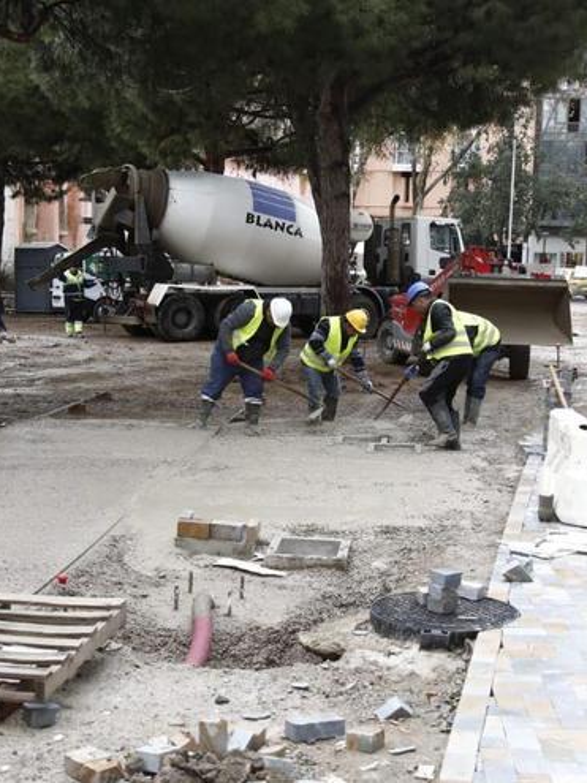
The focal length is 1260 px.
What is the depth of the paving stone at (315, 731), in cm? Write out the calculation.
Opposite edges: (283, 731), (346, 728)
Physical size ≈ 23.6 cm
Size in the image = √((346 − 283)² + (731 − 728)²) = 63 px
Depth = focal length × physical size ÷ size in the image = 1260 × 23.6 ÷ 63 = 472.0 cm
